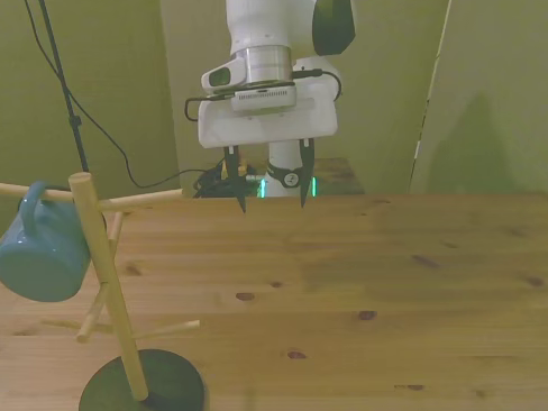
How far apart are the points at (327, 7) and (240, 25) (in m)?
0.133
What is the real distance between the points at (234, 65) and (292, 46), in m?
0.122
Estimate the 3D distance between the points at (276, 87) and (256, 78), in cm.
3.5
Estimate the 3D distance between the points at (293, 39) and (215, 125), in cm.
17.8
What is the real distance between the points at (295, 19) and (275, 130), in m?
0.170
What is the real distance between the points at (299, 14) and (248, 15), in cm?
9.9
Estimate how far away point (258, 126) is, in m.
0.630
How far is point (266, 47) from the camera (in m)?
0.588
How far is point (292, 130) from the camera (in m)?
0.625
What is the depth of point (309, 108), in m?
0.618
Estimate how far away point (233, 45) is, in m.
0.615
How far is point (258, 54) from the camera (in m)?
0.590
